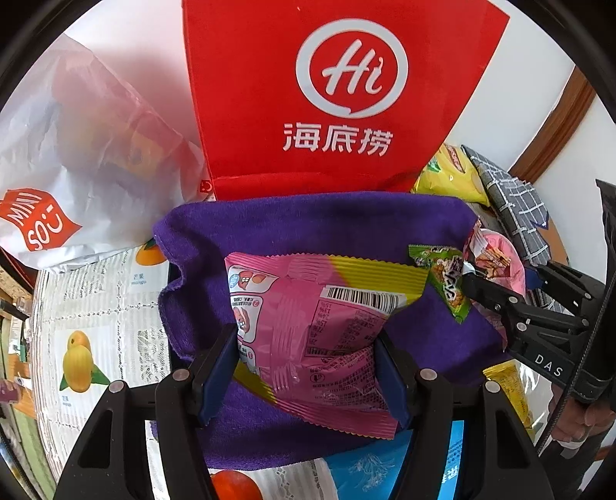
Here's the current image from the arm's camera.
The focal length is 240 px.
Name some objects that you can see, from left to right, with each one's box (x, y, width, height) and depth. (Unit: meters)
- purple towel: [154, 192, 350, 278]; 0.135 m
- yellow snack bag: [411, 144, 79, 63]; 0.262 m

